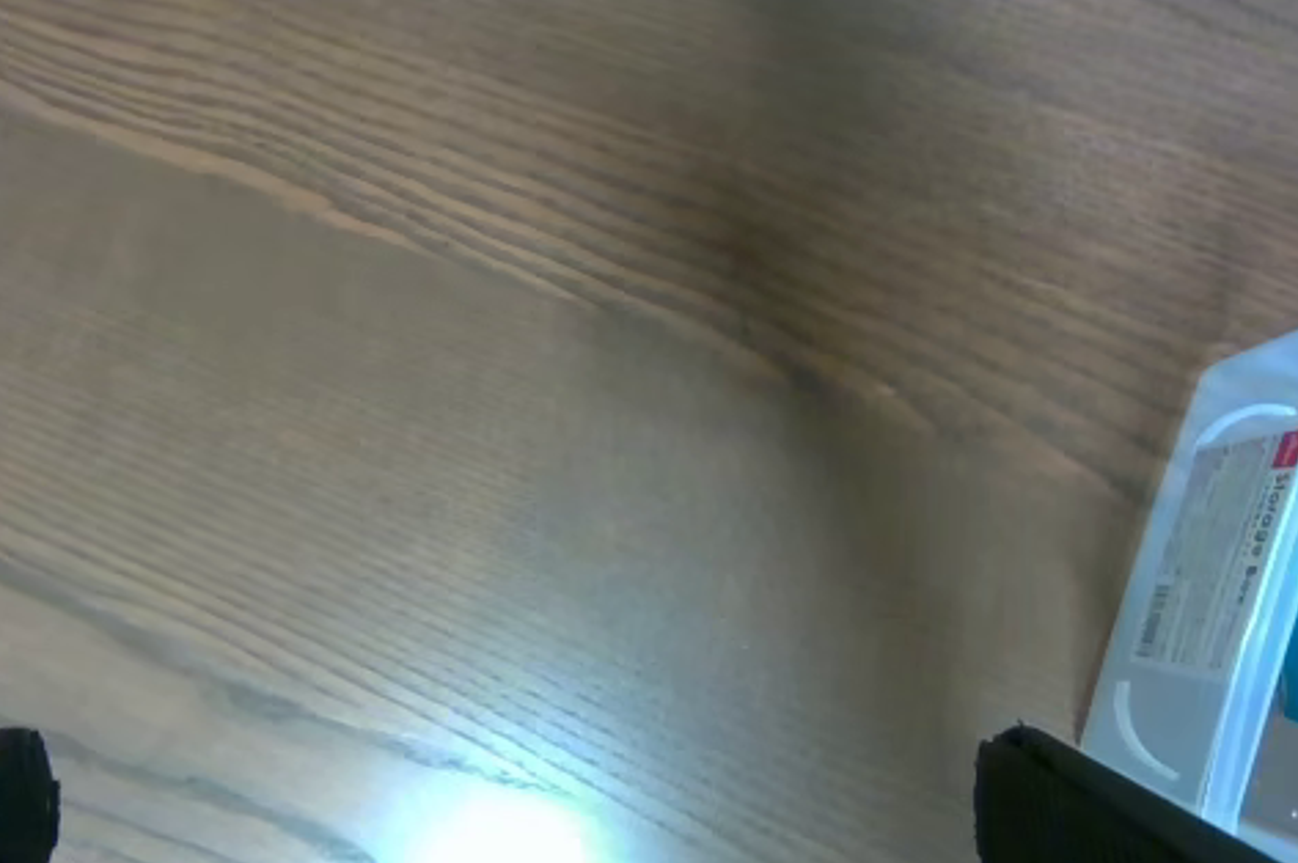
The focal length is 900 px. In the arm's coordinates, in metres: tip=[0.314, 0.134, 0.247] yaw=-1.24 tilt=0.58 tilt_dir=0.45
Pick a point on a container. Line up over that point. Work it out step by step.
Container: pixel (1296, 438)
Spot straight below the gripper: (586, 620)
Gap right in the picture ≈ 0.228 m
Gap up in the picture ≈ 0.063 m
Picture right, in the arm's axes = (cos(yaw), sin(yaw)) = (cos(-1.24), sin(-1.24)) = (0.325, -0.946)
Picture up, in the arm's axes = (-sin(yaw), cos(yaw)) = (0.946, 0.325)
Move = gap right · picture right + gap up · picture up = 0.228 · (0.325, -0.946) + 0.063 · (0.946, 0.325) = (0.134, -0.195) m
Target = tip + move = (0.314, 0.134) + (0.134, -0.195) = (0.448, -0.061) m
Distance to move = √(0.134² + (-0.195)²) = 0.237 m
Already lined up (within 0.02 m)? 0.237 ≥ 0.02, so no
